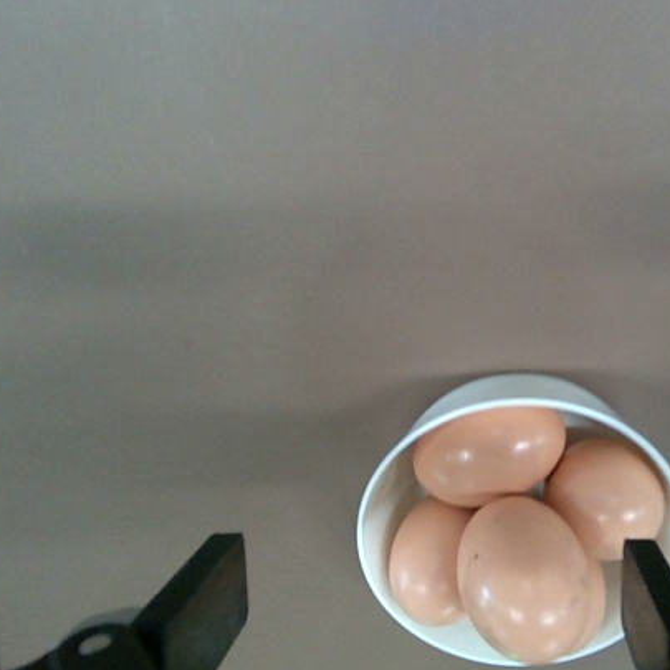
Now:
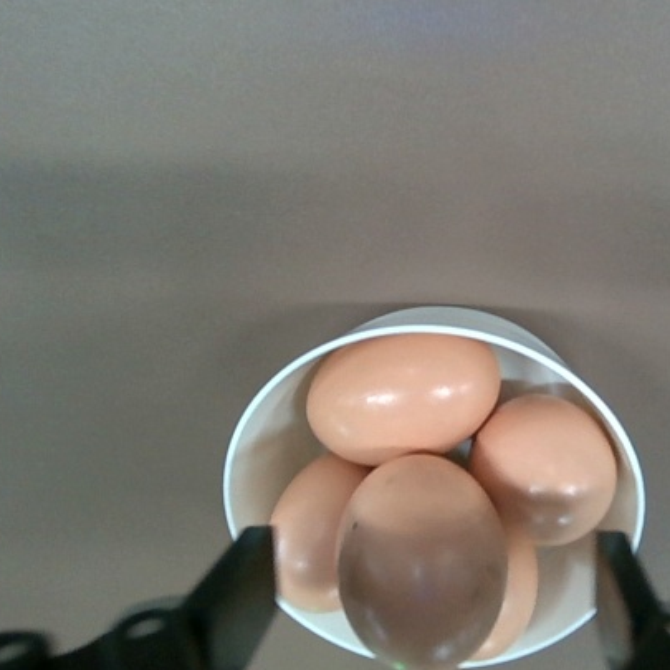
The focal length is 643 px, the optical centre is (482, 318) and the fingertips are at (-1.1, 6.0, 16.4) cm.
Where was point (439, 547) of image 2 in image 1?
[542, 569]
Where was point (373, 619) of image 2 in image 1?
[495, 626]
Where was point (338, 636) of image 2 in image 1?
[448, 644]
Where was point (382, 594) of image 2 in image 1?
[502, 607]
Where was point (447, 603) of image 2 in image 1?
[553, 610]
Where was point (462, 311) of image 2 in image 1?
[528, 378]
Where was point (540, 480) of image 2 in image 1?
[605, 511]
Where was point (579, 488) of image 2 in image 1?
[637, 515]
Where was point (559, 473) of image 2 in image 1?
[620, 504]
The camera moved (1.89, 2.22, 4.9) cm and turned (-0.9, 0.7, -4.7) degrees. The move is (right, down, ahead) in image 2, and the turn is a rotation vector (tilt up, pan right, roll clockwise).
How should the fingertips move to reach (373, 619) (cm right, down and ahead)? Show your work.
Match in image 1: (495, 626)
Lens distortion: small
Corrected for the turn = (495, 626) rotated by (0.9, -0.7, 4.7) degrees = (462, 613)
Shift in x = 462 − 373 = 89 px
Pixels from centre = 462 − 482 = -20 px
Depth = (focal length × move right − pixels from centre × move ahead) ÷ shift = (643 × 1.89 − (-20) × 4.9) ÷ 89 = (1215.27 − (-98)) ÷ 89 = 1313.27 ÷ 89 = 14.8 cm
Right of the camera = (x − centre x) × depth ÷ focal length = (373 − 482) × 14.8 ÷ 643 = -2.5 cm
Down from the camera = (y − centre y) × depth ÷ focal length = (619 − 318) × 14.8 ÷ 643 = 6.9 cm
From the fingertips = (right, down, depth) − fingertips = (-2.5, 6.9, 14.8) − (-1.1, 6.0, 16.4) = (-1.4, 0.9, -1.6) cm
Between the fingers? yes
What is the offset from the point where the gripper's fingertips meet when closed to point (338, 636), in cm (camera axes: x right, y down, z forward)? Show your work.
Match in image 1: (448, 644)
Lens distortion: small
Corrected for the turn = (448, 644) rotated by (0.9, -0.7, 4.7) degrees = (414, 628)
Shift in x = 414 − 338 = 76 px
Pixels from centre = 414 − 482 = -68 px
Depth = (focal length × move right − pixels from centre × move ahead) ÷ shift = (643 × 1.89 − (-68) × 4.9) ÷ 76 = (1215.27 − (-333.2)) ÷ 76 = 1548.47 ÷ 76 = 20.4 cm
Right of the camera = (x − centre x) × depth ÷ focal length = (338 − 482) × 20.4 ÷ 643 = -4.6 cm
Down from the camera = (y − centre y) × depth ÷ focal length = (636 − 318) × 20.4 ÷ 643 = 10.1 cm
From the fingertips = (right, down, depth) − fingertips = (-4.6, 10.1, 20.4) − (-1.1, 6.0, 16.4) = (-3.5, 4.1, 4.0) cm
Between the fingers? no
